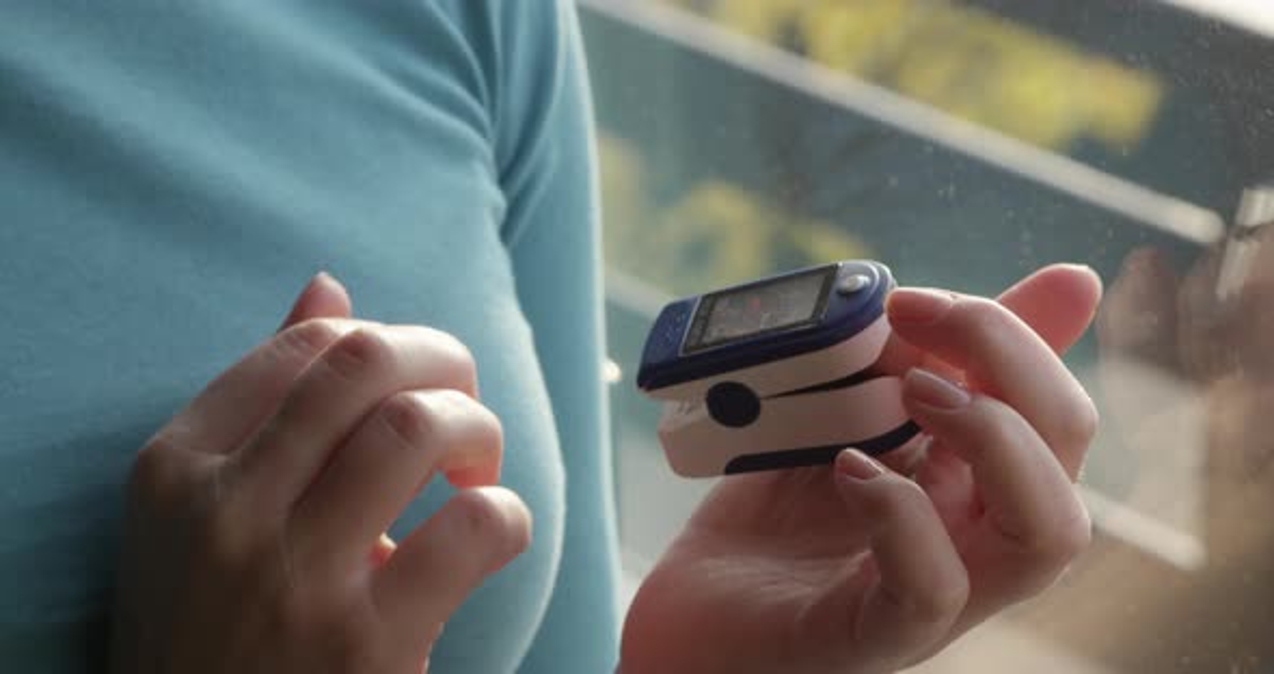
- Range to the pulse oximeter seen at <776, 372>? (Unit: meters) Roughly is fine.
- Approximately 0.42m.
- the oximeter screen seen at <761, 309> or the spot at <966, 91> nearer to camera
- Looks like the oximeter screen seen at <761, 309>.
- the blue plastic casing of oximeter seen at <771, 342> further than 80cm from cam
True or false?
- false
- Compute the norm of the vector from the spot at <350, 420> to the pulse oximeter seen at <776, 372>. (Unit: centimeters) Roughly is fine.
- I'd say 8cm.
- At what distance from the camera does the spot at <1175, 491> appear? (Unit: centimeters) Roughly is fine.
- 49cm from the camera.
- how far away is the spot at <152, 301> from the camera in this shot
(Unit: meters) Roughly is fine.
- About 0.44m from the camera.
